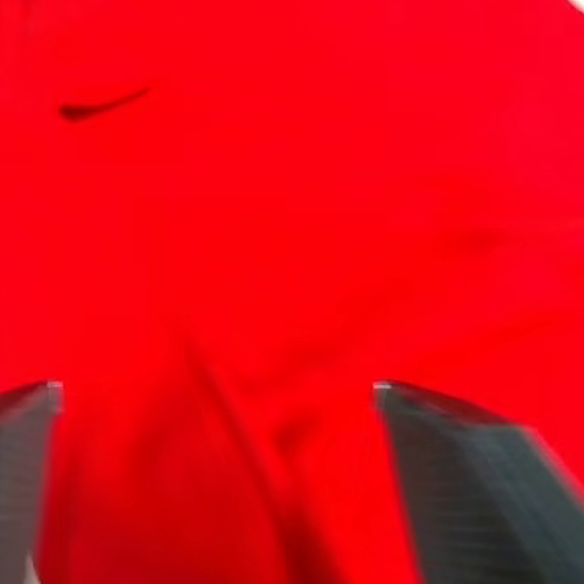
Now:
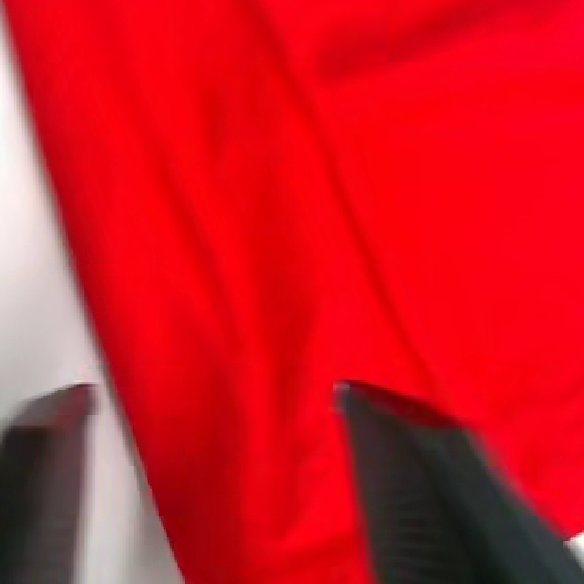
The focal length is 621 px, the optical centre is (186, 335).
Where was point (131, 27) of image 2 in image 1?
[105, 396]
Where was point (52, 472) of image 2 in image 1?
on the gripper
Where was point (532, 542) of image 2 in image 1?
on the gripper
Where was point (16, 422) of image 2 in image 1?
on the gripper
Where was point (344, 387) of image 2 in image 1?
on the gripper
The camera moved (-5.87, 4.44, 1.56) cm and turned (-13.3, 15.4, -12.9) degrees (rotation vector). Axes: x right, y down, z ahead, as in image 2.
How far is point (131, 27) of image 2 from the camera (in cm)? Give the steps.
Match in image 1: (105, 396)
Lens distortion: small
With the camera's turn undone = (105, 396) rotated by (13.3, -15.4, 12.9) degrees = (-72, 209)
Shift in x = -72 - 131 = -203 px
Pixels from centre = -72 - 186 = -258 px
Depth = (focal length × move right - pixels from centre × move ahead) / shift = (621 × (-5.87) - (-258) × 1.56) / (-203) = (-3645.27 - (-402.48)) / (-203) = -3242.79 / (-203) = 16.0 cm
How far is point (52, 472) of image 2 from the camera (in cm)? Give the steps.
Match in image 1: it moves with the camera, so can't triangulate
Depth ≈ 7.4 cm
